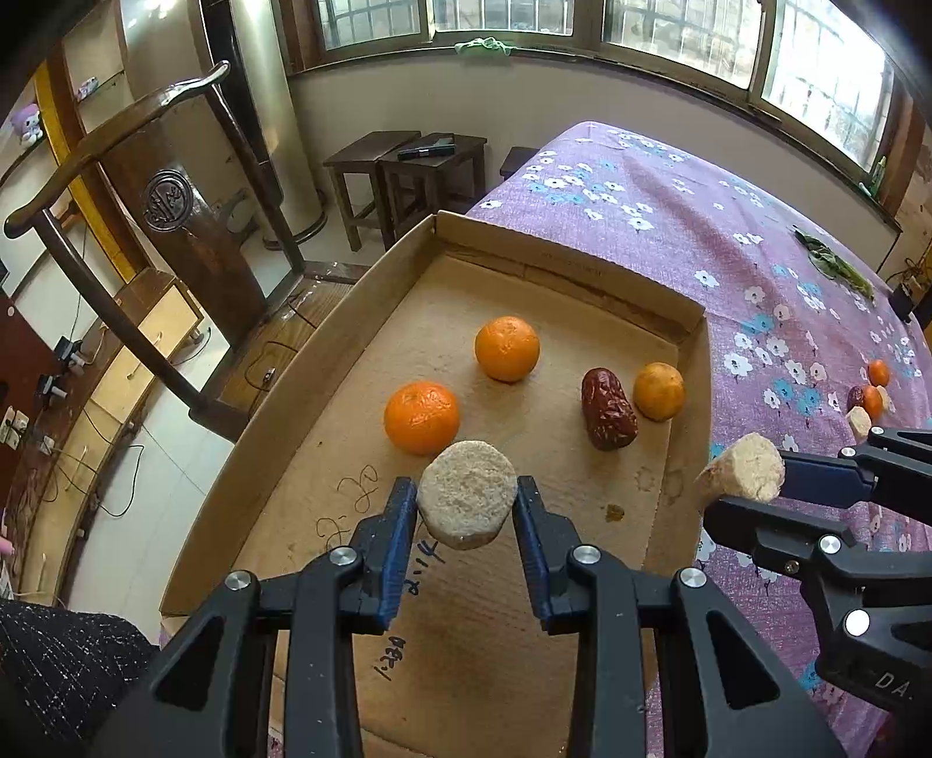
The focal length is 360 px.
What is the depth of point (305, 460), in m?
0.176
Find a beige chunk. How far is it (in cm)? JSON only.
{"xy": [467, 490], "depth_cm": 10.5}
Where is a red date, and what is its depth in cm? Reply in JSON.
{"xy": [610, 417], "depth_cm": 16.8}
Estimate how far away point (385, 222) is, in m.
1.297
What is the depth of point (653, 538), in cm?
15.7
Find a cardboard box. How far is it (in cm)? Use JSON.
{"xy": [480, 683], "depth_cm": 12.3}
